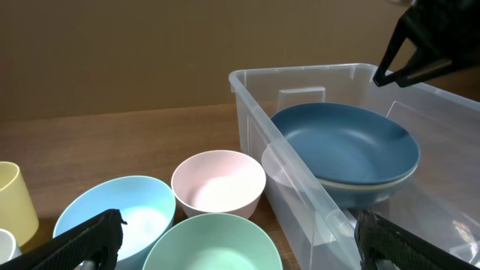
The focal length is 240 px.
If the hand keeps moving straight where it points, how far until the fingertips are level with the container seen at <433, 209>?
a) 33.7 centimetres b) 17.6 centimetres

b)

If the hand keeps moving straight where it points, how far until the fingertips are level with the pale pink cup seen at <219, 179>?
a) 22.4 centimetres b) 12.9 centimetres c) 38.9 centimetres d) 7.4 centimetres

a)

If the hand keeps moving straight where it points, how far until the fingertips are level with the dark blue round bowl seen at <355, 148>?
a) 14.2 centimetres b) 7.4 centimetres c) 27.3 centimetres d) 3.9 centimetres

c)

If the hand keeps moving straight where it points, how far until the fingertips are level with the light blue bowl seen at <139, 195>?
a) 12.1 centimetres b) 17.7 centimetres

b)

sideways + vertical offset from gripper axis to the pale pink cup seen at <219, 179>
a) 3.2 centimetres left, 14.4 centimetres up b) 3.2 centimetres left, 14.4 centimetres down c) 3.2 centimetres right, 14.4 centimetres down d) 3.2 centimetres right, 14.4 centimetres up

b)

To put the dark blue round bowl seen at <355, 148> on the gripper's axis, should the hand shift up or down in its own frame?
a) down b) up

a)

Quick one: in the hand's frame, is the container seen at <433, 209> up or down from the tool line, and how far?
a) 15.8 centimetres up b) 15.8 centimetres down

b)

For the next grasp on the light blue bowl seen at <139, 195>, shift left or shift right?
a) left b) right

a)

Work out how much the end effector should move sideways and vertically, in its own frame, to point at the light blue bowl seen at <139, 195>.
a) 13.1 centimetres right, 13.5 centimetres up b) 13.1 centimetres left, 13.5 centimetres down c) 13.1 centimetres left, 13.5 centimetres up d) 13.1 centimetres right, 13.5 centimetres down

b)

